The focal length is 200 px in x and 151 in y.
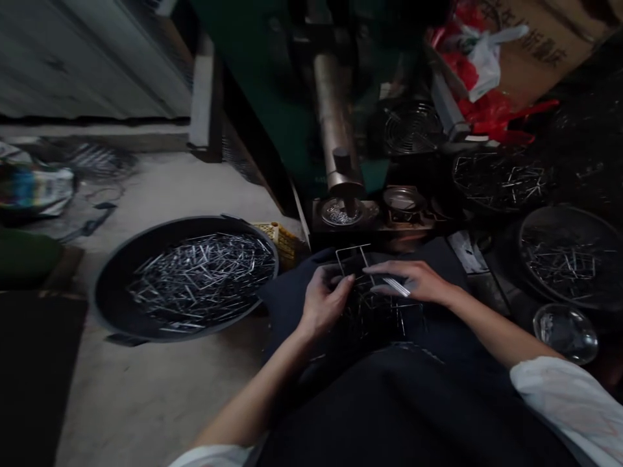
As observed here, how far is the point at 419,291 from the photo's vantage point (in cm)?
27.2

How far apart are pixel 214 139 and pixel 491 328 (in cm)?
54.9

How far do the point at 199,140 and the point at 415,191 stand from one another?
72.0 centimetres

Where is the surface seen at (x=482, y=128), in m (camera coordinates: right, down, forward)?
(0.555, -0.471, 0.539)

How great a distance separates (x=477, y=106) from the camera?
522 millimetres

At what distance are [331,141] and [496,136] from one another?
72.4 cm

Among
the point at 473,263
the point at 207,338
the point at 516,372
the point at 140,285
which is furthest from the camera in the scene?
the point at 207,338

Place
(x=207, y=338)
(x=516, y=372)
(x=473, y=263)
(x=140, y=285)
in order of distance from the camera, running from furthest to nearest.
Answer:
1. (x=207, y=338)
2. (x=140, y=285)
3. (x=473, y=263)
4. (x=516, y=372)

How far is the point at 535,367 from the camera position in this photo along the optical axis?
0.192 metres

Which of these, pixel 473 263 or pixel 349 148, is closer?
pixel 349 148

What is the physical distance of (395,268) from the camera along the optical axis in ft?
0.967

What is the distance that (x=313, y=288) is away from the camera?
0.330 m

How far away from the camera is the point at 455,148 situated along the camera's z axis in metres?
0.646

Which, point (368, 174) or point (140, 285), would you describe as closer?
point (368, 174)

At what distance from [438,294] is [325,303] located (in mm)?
169

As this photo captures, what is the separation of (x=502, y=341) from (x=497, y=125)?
834mm

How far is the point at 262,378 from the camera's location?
0.303 metres

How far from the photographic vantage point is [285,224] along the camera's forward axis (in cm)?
116.4

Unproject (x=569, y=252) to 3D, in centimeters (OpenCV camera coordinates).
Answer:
(75.2, 7.7, 39.8)

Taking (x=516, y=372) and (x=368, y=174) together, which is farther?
(x=368, y=174)

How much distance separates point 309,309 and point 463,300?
0.766ft

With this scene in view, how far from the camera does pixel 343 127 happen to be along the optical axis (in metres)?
0.253

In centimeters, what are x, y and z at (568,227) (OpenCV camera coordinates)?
(85.3, -2.8, 45.5)
